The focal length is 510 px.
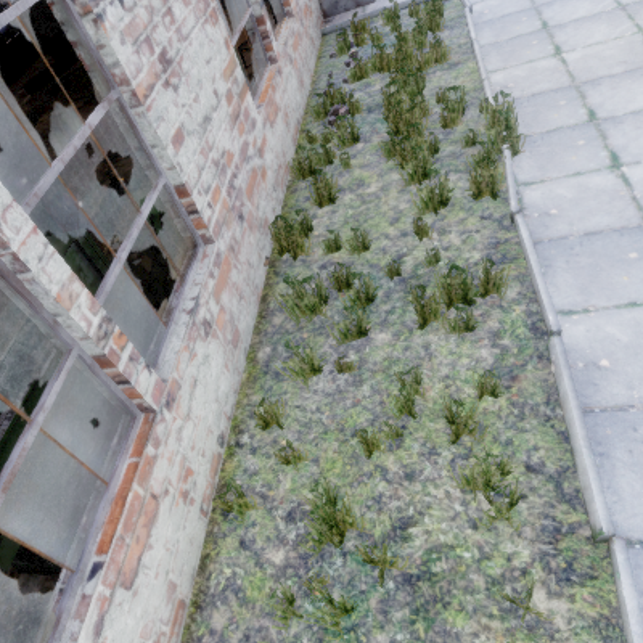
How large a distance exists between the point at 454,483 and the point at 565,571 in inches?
34.1

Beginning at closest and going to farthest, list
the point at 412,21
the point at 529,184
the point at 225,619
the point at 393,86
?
the point at 225,619 → the point at 529,184 → the point at 393,86 → the point at 412,21

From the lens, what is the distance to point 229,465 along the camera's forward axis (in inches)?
179

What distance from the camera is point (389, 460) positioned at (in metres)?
4.18

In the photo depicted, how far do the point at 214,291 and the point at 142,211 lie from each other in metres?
1.07

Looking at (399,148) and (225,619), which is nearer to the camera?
(225,619)

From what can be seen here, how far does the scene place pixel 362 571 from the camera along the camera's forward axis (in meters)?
3.65

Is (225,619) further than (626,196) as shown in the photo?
No

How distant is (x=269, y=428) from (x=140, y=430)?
138 centimetres

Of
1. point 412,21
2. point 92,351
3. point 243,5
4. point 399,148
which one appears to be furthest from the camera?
point 412,21

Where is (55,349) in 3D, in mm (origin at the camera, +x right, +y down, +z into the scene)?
(-2303, 248, 4216)

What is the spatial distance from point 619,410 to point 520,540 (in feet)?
4.15

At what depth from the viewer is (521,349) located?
459cm

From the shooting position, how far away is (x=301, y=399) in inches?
190

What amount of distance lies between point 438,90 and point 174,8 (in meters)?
4.69

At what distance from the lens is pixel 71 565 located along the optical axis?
300cm

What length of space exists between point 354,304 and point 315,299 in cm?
41

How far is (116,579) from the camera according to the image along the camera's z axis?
3.04 meters

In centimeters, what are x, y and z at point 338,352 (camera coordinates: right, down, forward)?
(14, 32, 511)

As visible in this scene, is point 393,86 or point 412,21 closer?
point 393,86

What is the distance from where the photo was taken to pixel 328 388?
4.84 m

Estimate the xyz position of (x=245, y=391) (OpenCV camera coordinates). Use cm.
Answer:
(-79, 71, 509)

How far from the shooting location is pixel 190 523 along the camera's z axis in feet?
12.9
